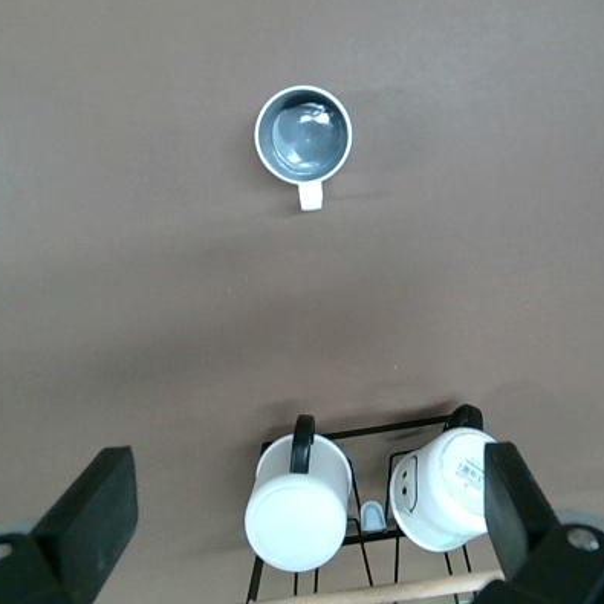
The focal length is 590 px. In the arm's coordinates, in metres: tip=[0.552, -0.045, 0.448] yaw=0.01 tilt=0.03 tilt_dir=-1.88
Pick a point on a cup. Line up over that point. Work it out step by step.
Cup: pixel (300, 497)
Where the gripper would land: (338, 235)
Offset right in the image ≈ -0.033 m
Offset up in the image ≈ -0.202 m
Image right, in the arm's axes = (cos(yaw), sin(yaw)) = (cos(0.01), sin(0.01)) = (1.000, 0.010)
Image up, in the arm's axes = (-sin(yaw), cos(yaw)) = (-0.010, 1.000)
Move = offset right · image right + offset up · image up = -0.033 · (1.000, 0.010) + (-0.202) · (-0.010, 1.000) = (-0.031, -0.202) m
New position = tip + move = (0.552, -0.045) + (-0.031, -0.202) = (0.521, -0.247) m
Distance to move = √((-0.031)² + (-0.202)²) = 0.204 m
Lined up before moving (within 0.02 m)? 0.204 ≥ 0.02, so no
